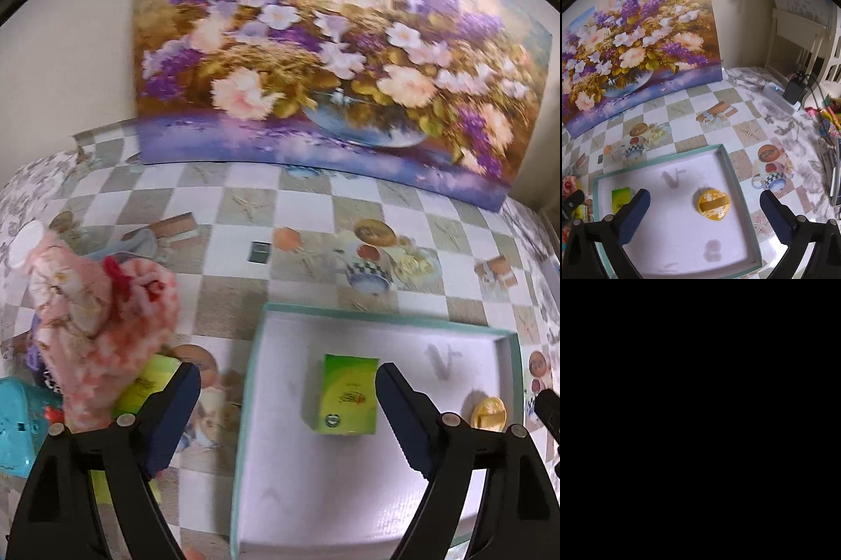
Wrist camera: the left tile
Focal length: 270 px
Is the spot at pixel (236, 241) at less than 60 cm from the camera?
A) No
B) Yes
B
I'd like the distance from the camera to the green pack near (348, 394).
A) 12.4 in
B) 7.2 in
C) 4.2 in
B
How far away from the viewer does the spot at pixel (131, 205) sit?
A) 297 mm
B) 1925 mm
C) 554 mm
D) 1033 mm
A
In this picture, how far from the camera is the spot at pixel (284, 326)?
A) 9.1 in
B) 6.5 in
A
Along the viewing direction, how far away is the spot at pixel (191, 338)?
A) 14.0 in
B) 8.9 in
B
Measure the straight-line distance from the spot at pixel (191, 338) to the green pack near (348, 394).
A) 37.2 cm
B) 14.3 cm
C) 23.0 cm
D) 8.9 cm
B
